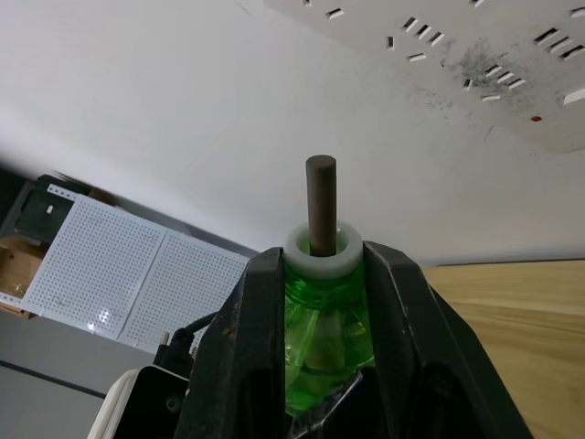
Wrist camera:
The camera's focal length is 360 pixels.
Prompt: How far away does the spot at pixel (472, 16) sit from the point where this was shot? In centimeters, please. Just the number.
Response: 12.6

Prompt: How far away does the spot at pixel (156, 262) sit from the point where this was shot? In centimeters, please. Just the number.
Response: 131.5

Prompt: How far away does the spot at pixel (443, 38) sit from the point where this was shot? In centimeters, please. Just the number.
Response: 14.0

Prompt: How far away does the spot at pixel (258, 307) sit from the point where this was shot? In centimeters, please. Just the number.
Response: 6.9

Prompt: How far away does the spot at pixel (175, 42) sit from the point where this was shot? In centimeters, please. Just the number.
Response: 23.1

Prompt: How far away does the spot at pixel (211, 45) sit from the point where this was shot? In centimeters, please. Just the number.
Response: 22.1

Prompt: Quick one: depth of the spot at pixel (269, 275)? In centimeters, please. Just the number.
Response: 7.8

